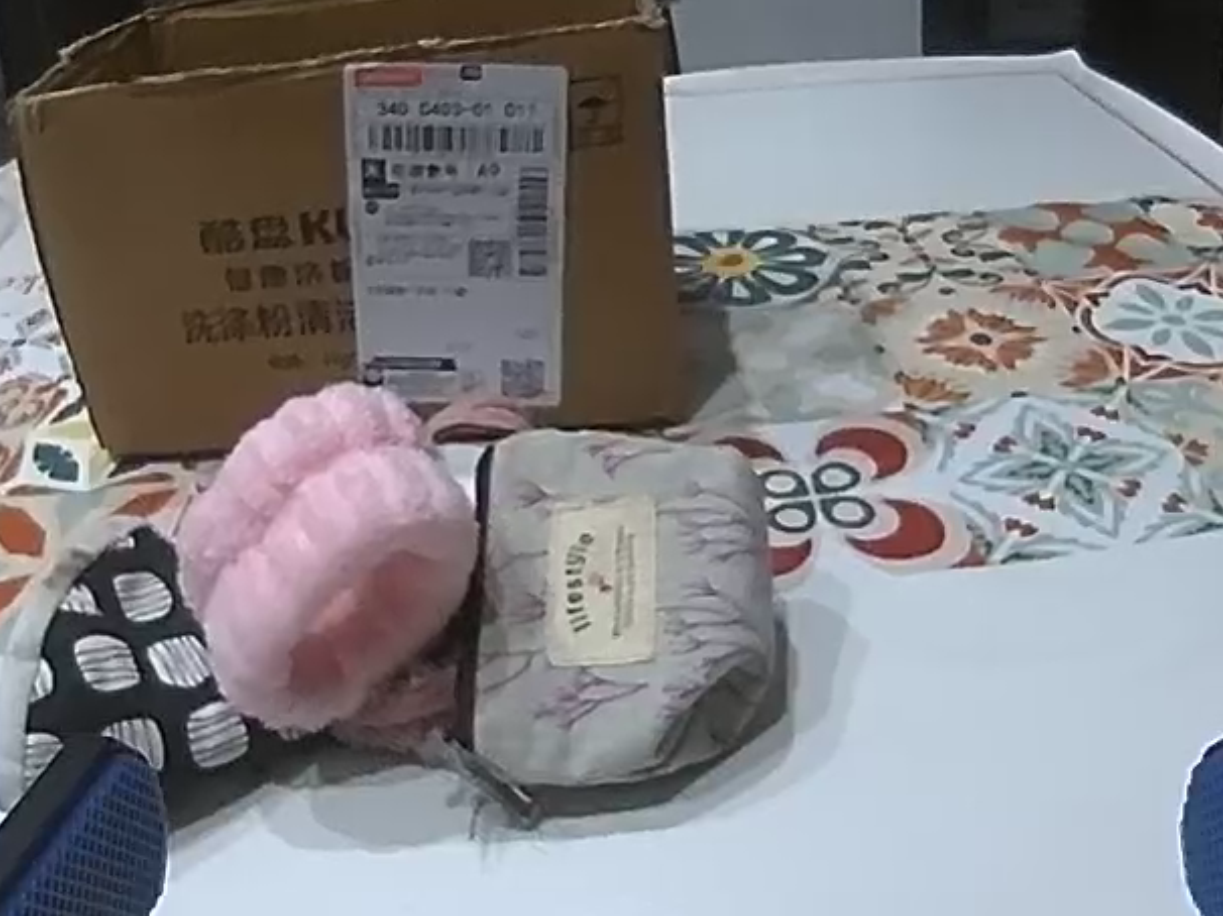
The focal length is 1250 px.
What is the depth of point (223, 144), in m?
0.398
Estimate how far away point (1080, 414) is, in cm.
45.3
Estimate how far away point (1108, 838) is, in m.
0.282
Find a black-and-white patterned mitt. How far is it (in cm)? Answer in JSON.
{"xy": [126, 654], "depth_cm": 29.7}
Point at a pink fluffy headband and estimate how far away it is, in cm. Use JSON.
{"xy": [342, 571], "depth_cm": 27.9}
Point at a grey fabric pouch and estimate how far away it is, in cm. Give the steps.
Position in the image: (630, 620)
Edges: (479, 616), (777, 635)
Size in the image = √((777 - 479)² + (635 - 616)²) = 299 px
Actual size ≈ 7.6 cm
Distance from the camera = focal length · actual size / size in the image = 1250 · 7.6 / 299 = 31.8 cm
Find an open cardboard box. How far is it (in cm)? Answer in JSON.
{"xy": [358, 216], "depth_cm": 41.3}
